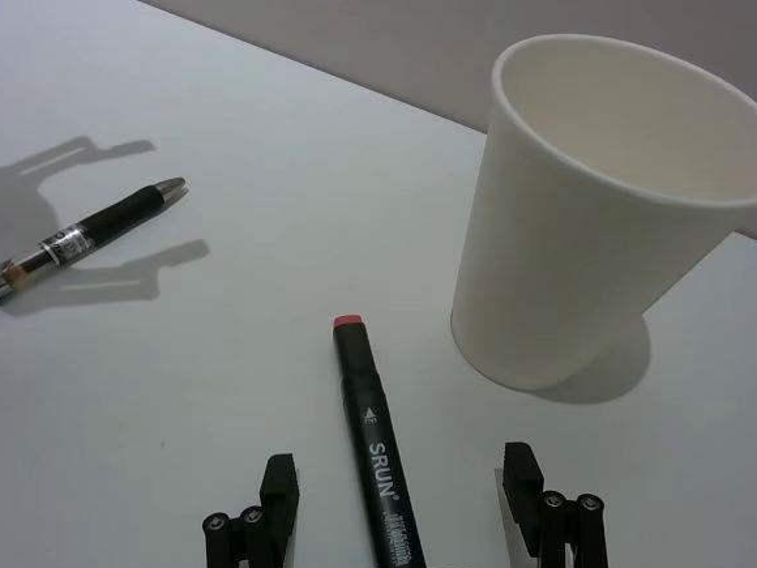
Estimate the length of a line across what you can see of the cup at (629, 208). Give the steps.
Actual size ≈ 14.0 cm
Endpoints: (596, 402), (657, 51)
Apparent size = sqrt((657 - 596)^2 + (402 - 51)^2) = 356 px
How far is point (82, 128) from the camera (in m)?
0.291
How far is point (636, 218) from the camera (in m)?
0.125
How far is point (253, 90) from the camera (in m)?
0.336
